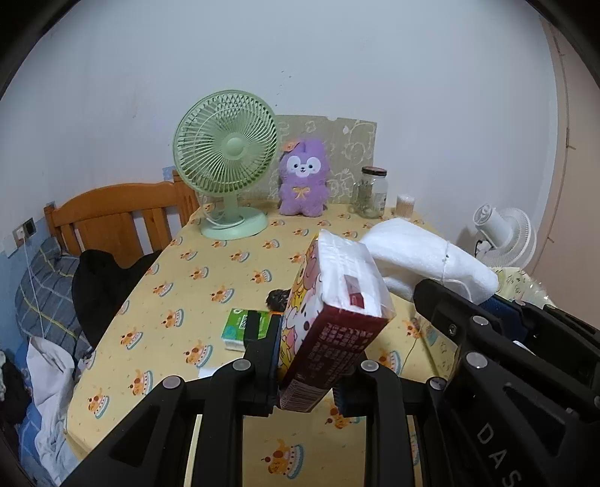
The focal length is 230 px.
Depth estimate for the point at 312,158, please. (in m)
0.579 m
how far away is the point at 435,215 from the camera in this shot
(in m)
0.744 m
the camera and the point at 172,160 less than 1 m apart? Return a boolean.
true
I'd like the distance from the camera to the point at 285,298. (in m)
0.297 m
